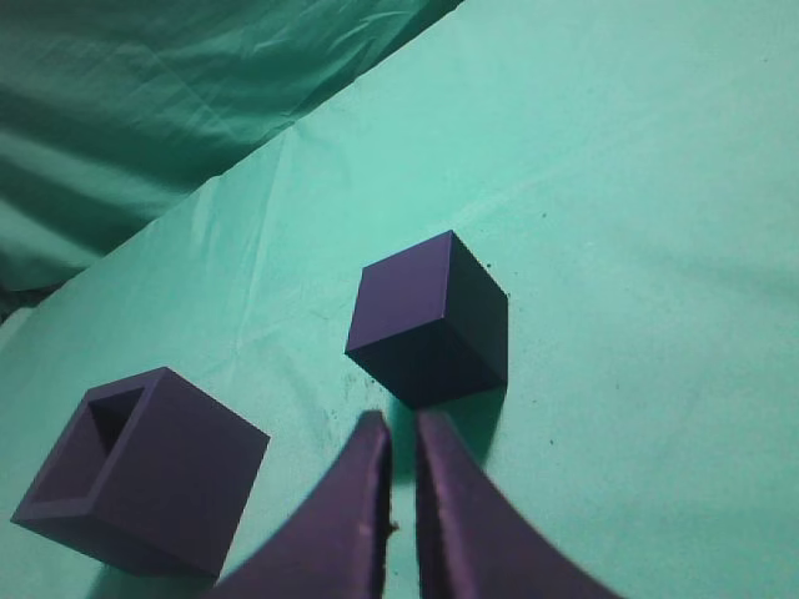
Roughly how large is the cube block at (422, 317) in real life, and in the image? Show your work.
Physical size ≈ 7.4 cm
Endpoints: (395, 255), (457, 397)
Size in the image = √((457 - 395)² + (397 - 255)²) = 155 px
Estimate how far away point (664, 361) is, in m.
0.239
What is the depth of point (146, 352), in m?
0.561
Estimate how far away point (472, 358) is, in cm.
26.7
